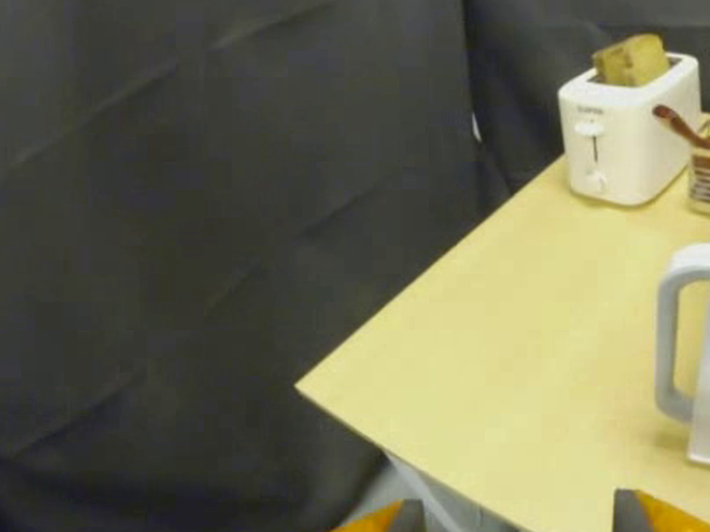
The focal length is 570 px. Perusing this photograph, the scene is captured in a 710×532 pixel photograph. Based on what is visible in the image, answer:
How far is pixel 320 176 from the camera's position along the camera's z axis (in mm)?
1019

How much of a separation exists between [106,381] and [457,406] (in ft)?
1.998

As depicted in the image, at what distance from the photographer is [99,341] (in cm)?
83.7

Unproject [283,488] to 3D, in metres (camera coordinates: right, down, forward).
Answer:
(-0.189, 0.565, 1.184)

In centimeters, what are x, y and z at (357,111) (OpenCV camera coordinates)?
(-0.6, -32.6, 101.8)

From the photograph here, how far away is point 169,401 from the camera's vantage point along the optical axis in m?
0.948

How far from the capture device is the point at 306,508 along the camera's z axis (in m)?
1.244

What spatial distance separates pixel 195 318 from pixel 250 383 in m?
0.199

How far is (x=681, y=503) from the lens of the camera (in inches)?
15.13

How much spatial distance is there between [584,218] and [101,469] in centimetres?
94.7

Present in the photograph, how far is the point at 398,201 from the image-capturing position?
3.785 ft

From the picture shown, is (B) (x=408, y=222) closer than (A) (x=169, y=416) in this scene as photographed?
No

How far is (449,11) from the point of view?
105.8cm

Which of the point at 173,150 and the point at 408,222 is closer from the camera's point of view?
the point at 173,150

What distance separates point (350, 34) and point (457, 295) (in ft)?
1.943

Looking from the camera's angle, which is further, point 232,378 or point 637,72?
point 232,378

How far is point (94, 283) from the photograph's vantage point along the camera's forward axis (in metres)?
0.809

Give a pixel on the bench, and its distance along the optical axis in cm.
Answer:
[514, 383], 56.0 cm
